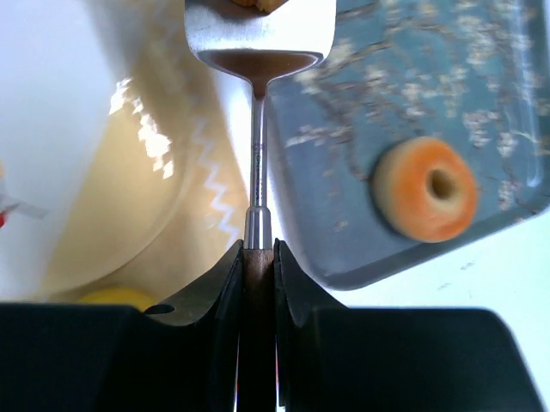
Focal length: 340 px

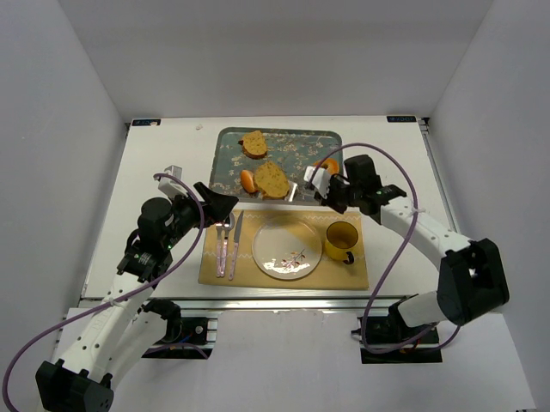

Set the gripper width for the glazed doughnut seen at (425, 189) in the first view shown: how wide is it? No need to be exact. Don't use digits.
Eight centimetres

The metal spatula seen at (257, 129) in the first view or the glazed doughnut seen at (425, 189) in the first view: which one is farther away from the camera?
The glazed doughnut

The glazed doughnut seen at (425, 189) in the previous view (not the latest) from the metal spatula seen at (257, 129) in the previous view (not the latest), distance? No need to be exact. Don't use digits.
Nineteen centimetres

